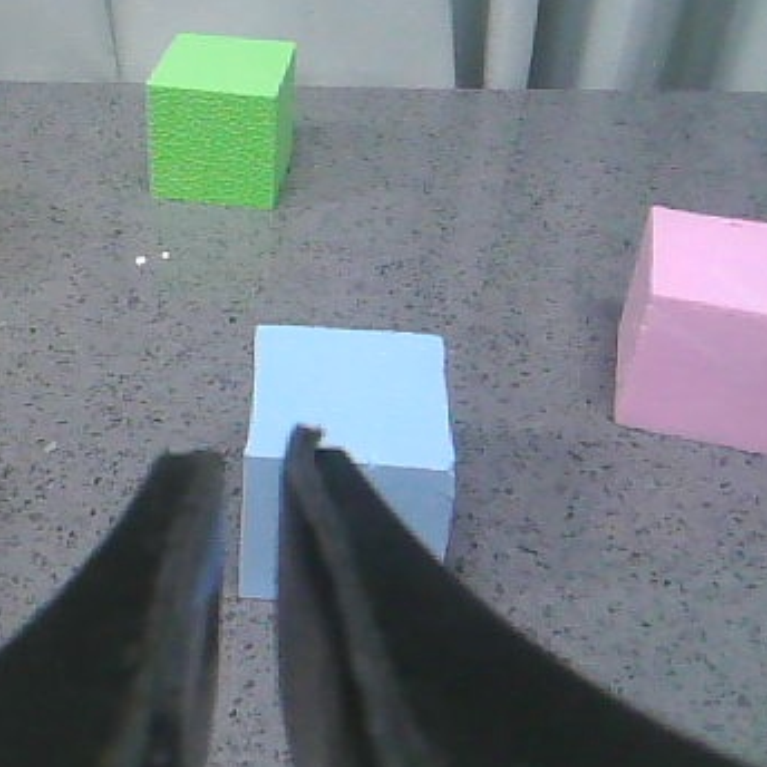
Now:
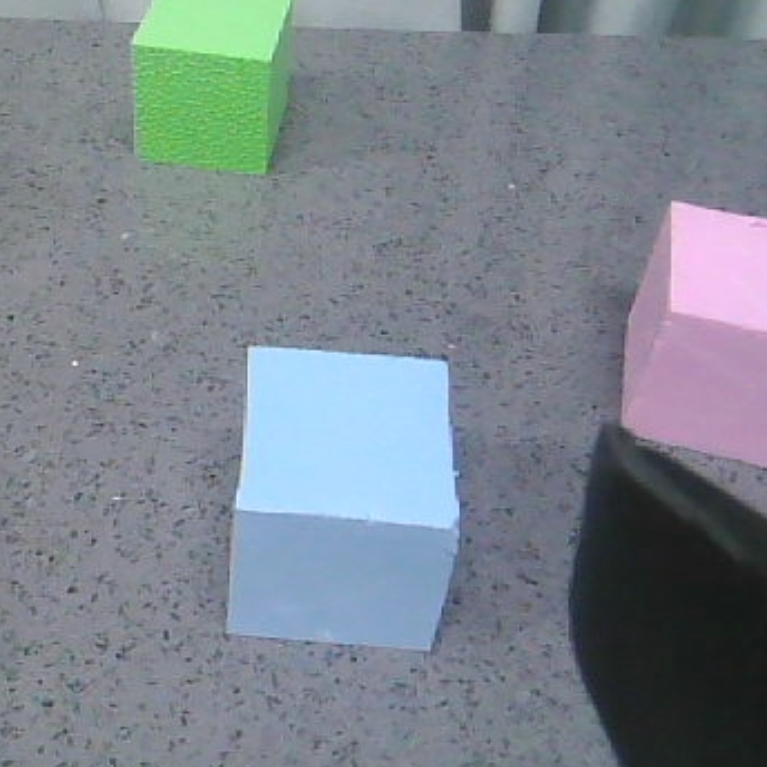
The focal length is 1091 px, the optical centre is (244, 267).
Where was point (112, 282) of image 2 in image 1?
[129, 299]
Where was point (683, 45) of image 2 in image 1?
[667, 98]
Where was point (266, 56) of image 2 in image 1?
[272, 93]
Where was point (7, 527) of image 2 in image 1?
[30, 507]
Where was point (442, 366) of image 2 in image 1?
[440, 345]
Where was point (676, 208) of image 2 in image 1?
[657, 211]
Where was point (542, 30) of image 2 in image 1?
[533, 86]
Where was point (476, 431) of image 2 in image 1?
[475, 423]
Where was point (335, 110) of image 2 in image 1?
[338, 154]
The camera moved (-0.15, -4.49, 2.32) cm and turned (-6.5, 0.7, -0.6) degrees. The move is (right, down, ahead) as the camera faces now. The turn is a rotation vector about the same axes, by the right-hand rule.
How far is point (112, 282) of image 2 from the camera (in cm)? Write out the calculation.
Same point in image 1: (129, 299)
Lens distortion: small
Without the rotation = (129, 299) rotated by (6.5, -0.7, 0.6) degrees = (115, 174)
Shift in y = 174 - 282 = -108 px
Pixels from centre = 174 - 267 = -93 px
Depth = (focal length × move down - pixels from centre × move ahead) / shift = (1091 × (-4.49) - (-93) × 2.32) / (-108) = (-4898.59 - (-215.76)) / (-108) = -4682.83 / (-108) = 43.4 cm
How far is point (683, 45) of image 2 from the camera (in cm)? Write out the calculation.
Same point in image 1: (667, 98)
Lens distortion: small
Without the rotation = (667, 98) rotated by (6.5, -0.7, 0.6) degrees = (664, -26)
Shift in y = -26 - 45 = -71 px
Pixels from centre = -26 - 267 = -293 px
Depth = (focal length × move down - pixels from centre × move ahead) / shift = (1091 × (-4.49) - (-293) × 2.32) / (-71) = (-4898.59 - (-679.76)) / (-71) = -4218.83 / (-71) = 59.4 cm
